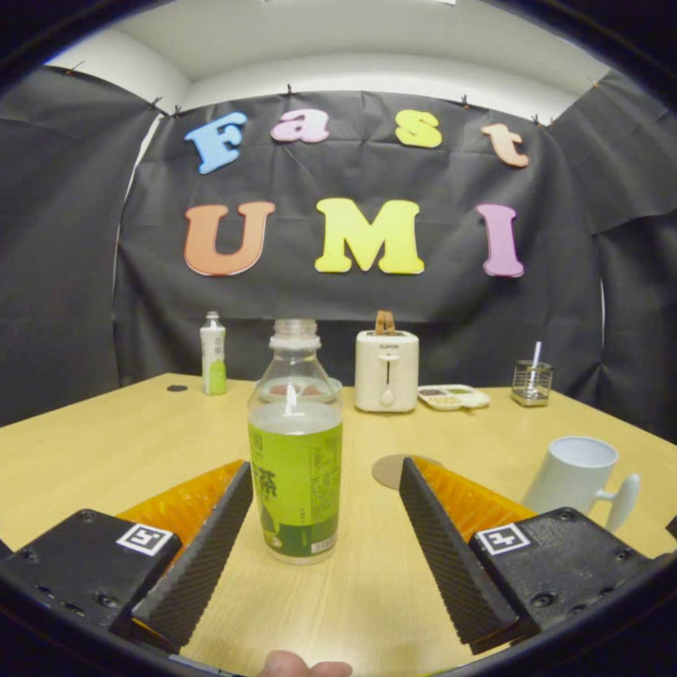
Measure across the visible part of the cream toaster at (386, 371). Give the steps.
True size ~ 12.2 cm
Endpoints: (354, 370), (417, 372)
Apparent size = sqrt((417 - 354)**2 + (372 - 370)**2) = 63 px
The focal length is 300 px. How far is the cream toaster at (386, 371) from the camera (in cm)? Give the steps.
Depth = focal length * true size / apparent size = 300 * 12.2 / 63 = 58.1 cm
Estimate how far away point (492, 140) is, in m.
0.769
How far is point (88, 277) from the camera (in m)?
0.686
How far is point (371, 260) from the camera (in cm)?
85.9
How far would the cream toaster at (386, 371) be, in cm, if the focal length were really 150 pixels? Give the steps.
Depth = focal length * true size / apparent size = 150 * 12.2 / 63 = 29.0 cm
